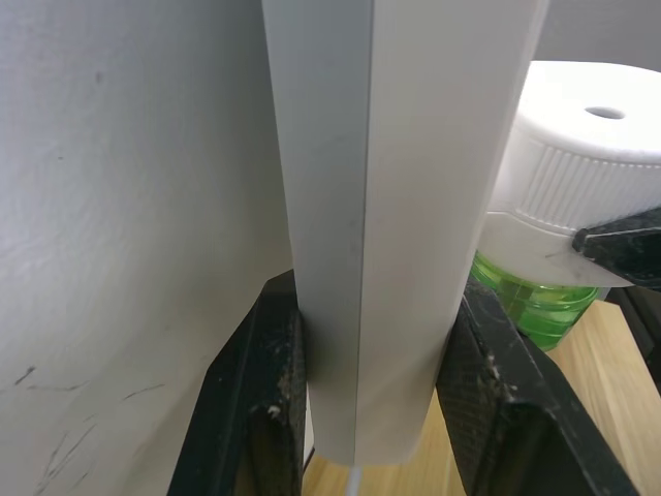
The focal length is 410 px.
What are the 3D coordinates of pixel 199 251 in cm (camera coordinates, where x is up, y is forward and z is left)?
(-0.1, 10.2, 3.2)

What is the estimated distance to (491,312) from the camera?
6.9 centimetres

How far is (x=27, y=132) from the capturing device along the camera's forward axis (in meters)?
0.057

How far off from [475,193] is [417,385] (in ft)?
0.135

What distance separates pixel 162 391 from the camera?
106 mm

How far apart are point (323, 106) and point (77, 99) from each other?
0.130 feet

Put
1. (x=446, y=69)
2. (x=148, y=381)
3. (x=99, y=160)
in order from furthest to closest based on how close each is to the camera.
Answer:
(x=148, y=381) → (x=99, y=160) → (x=446, y=69)

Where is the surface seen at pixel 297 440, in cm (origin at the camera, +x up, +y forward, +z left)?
(-3.1, 6.5, 0.5)

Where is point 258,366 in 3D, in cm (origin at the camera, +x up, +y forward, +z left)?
(-1.8, 6.2, 1.0)

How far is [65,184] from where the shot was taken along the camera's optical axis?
6.5 centimetres

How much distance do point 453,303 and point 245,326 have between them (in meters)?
0.035

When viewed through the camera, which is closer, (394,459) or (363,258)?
(363,258)

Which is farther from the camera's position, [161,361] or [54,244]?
[161,361]

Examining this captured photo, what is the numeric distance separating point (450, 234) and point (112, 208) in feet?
0.195

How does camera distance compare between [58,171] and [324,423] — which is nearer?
[58,171]

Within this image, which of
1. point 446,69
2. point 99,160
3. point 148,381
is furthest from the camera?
point 148,381

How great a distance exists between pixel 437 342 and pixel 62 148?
0.068 m

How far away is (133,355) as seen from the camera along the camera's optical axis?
0.092m

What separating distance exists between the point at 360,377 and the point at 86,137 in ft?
0.204

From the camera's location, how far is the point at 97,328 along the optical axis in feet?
0.264

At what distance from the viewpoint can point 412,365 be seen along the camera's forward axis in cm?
7.4

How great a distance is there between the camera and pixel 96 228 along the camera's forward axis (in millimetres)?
73

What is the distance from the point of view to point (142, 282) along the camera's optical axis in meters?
0.087
